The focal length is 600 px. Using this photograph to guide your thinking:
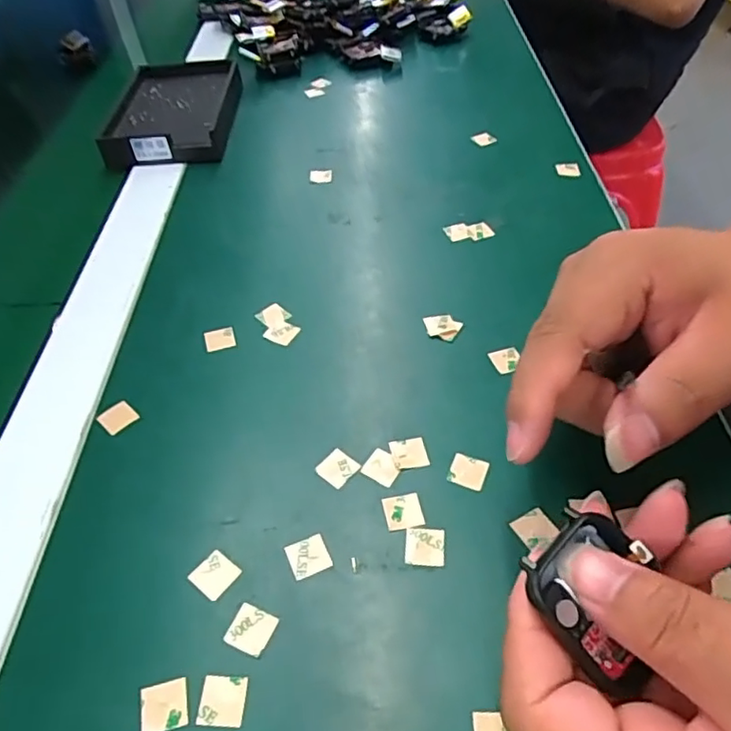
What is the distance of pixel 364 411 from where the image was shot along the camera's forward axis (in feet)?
0.945

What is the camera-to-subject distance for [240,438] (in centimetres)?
28.2

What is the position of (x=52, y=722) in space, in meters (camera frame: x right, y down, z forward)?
(-0.106, 0.120, 0.201)

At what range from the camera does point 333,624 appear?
0.222m

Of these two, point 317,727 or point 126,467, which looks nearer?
point 317,727

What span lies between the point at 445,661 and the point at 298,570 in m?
0.064

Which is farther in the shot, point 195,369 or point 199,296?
point 199,296

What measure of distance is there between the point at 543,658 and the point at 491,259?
24.9cm

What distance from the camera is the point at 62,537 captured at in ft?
0.817

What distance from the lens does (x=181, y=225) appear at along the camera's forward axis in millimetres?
398

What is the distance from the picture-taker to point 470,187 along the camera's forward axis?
0.413 meters

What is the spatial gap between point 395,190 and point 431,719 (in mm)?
322

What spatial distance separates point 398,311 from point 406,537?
13.4cm

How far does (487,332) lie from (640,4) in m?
0.698

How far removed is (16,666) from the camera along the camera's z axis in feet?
0.699

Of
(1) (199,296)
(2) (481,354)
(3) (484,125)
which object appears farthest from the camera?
(3) (484,125)

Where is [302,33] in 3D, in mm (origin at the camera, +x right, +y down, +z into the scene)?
(-61, -321, 579)

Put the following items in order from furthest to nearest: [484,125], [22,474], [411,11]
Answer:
[411,11] → [484,125] → [22,474]

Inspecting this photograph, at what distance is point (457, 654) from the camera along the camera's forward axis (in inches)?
8.42

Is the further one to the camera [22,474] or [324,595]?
[22,474]

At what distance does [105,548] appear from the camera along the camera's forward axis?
0.802ft

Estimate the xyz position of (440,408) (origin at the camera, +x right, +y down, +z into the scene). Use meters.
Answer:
(0.036, 0.021, 0.288)

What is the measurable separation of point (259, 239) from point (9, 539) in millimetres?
267
